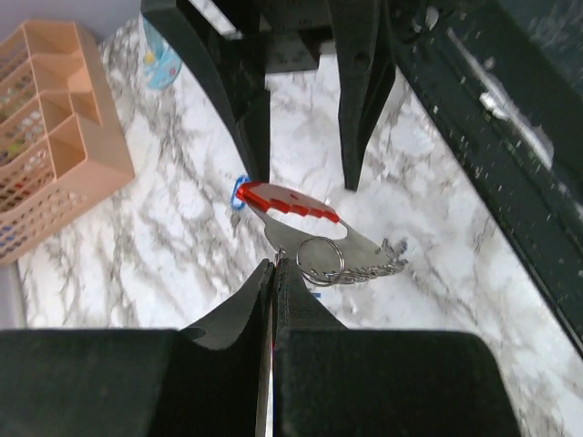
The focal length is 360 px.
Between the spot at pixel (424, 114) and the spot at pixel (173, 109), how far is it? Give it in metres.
Roughly 0.377 metres
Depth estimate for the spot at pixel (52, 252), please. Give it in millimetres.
Roughly 607 millimetres
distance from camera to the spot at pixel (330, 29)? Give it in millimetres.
Roughly 186 millimetres
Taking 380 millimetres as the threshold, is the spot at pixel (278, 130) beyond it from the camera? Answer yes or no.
Yes
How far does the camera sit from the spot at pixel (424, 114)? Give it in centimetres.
Roughly 42.0 centimetres
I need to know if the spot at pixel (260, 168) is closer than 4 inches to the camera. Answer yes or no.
No
